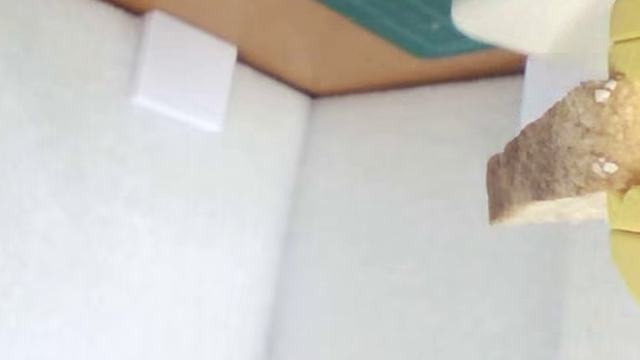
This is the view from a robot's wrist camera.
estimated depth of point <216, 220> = 55.2 cm
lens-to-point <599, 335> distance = 45.0 cm
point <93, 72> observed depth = 47.7 cm
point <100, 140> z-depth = 48.0 cm
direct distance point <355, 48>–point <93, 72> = 17.7 cm
